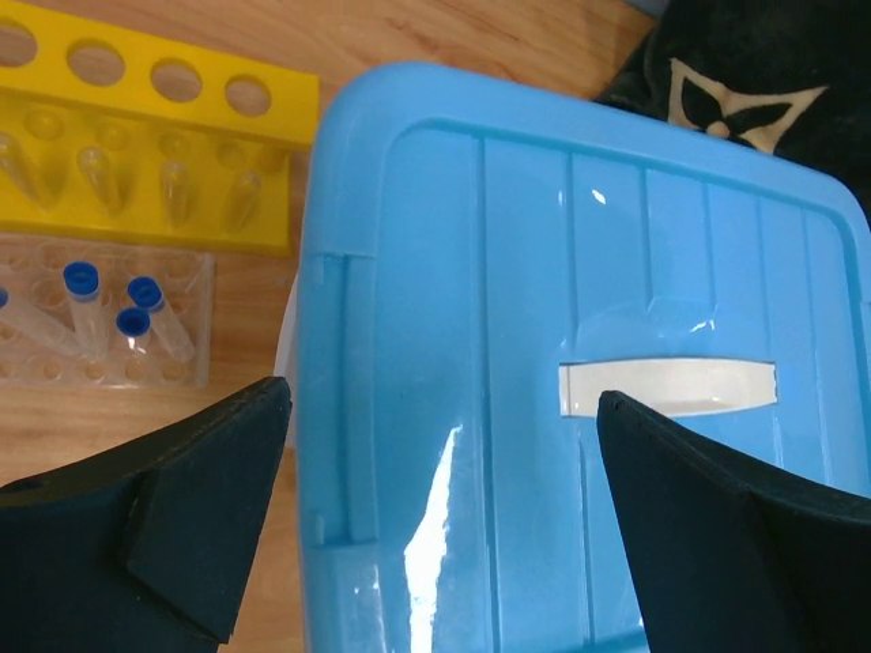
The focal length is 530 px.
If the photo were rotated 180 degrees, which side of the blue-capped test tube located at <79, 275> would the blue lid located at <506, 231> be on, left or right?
left
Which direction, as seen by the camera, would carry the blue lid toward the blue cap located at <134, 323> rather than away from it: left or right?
left
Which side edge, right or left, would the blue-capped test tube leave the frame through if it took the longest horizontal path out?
right
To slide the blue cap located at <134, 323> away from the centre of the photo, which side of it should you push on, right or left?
right
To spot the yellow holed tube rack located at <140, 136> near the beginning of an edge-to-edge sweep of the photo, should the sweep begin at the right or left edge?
left
